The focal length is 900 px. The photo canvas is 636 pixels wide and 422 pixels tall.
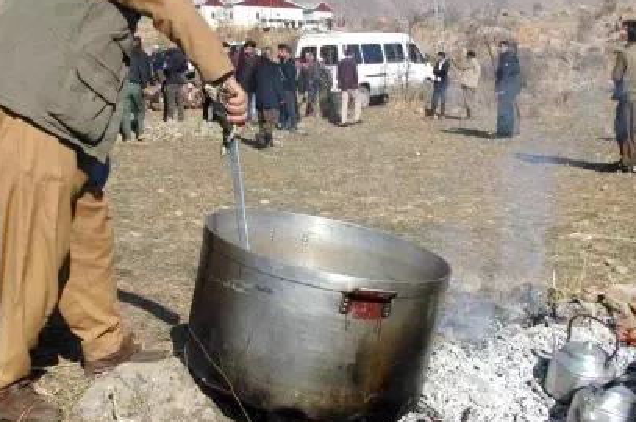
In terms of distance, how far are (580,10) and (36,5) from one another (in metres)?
49.8

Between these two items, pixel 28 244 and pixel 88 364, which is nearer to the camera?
pixel 28 244

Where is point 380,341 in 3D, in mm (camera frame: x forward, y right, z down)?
(3019, 210, 440)

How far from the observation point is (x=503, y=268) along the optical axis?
6.31 m

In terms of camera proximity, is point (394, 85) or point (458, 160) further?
point (394, 85)

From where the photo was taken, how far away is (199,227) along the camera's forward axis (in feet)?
23.7

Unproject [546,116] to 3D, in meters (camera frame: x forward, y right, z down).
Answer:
(19.32, 4.86, -2.01)

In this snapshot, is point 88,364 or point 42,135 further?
point 88,364

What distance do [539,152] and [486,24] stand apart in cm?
3827

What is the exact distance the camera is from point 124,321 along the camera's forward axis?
4.40m

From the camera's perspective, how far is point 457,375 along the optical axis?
4037mm

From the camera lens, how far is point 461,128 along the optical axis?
17080 mm

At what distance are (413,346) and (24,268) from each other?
4.51 feet

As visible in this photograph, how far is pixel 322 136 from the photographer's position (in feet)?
51.8

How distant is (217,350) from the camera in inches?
124

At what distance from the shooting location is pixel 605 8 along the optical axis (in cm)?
4399

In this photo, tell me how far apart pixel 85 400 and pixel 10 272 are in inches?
23.1

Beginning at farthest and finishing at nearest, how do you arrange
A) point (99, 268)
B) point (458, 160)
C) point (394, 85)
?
point (394, 85)
point (458, 160)
point (99, 268)

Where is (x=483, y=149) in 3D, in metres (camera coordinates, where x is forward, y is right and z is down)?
(13.98, 2.56, -0.95)

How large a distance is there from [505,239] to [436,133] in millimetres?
9121

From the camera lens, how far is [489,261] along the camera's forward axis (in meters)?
6.49

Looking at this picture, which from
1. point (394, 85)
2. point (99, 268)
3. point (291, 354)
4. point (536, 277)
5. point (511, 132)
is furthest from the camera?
point (394, 85)

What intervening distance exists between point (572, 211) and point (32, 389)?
643 centimetres
